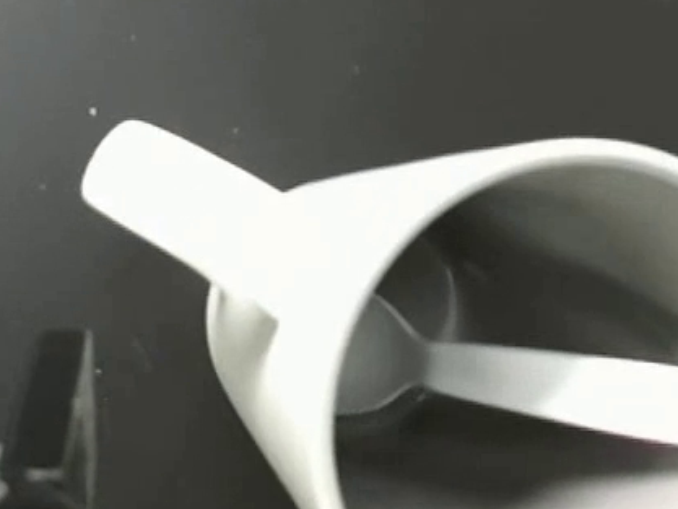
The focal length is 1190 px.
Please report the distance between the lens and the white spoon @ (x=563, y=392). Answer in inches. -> 8.9 inches.
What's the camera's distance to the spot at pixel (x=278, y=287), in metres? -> 0.191 metres.
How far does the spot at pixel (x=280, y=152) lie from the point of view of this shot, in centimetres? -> 30.3 centimetres.
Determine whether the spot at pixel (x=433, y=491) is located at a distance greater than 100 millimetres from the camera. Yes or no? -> Yes.
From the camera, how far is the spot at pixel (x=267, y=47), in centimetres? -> 29.9 centimetres.
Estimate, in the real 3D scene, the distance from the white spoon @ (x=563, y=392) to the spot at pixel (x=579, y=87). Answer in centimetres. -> 12.3 centimetres.
